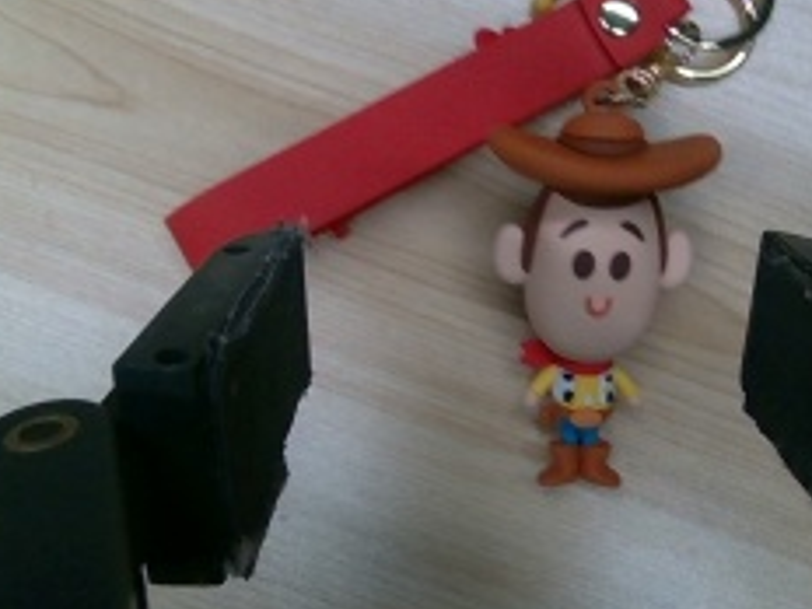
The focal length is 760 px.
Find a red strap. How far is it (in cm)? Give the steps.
Position in the image: (530, 68)
Opposite edges: (413, 86), (453, 160)
Apparent size = √((453 - 413)² + (160 - 86)²) = 84 px
Physical size ≈ 1.6 cm
Distance = focal length × physical size / apparent size = 760 × 1.6 / 84 = 14.5 cm
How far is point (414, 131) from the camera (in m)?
0.143
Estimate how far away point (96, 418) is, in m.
0.070
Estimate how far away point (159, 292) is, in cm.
15.6
